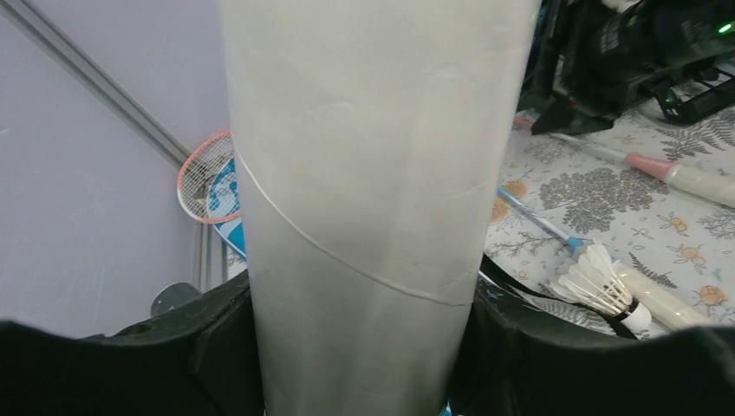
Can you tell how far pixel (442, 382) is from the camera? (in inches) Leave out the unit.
4
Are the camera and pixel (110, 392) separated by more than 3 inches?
No
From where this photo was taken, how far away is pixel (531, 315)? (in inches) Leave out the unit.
3
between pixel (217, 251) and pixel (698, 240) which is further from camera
pixel (217, 251)
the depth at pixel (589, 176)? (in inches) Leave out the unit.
18
